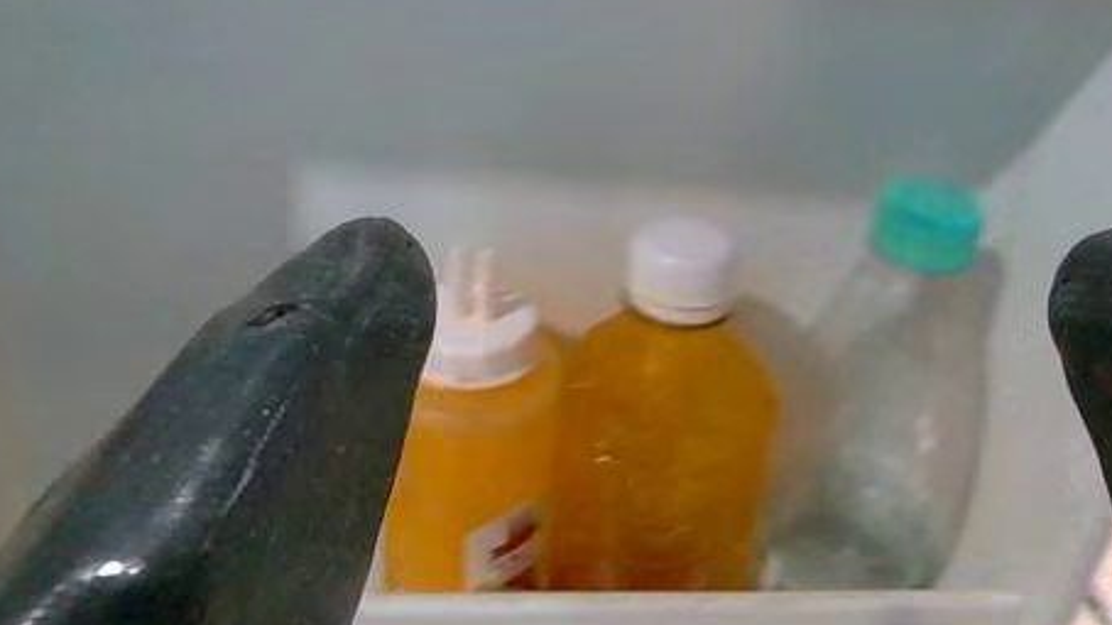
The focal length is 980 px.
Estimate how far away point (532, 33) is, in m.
0.248
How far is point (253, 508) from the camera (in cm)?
6.1
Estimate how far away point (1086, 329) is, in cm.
9.4
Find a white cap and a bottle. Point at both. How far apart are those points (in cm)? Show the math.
White cap: pixel (682, 280), depth ≈ 24.1 cm
Bottle: pixel (669, 400), depth ≈ 25.5 cm
Difference across the image ≈ 3.2 cm
Depth difference = 25.5 - 24.1 = 1.4 cm
Distance = sqrt(difference across the image^2 + depth difference^2) = sqrt(3.2^2 + 1.4^2) = 3.5 cm
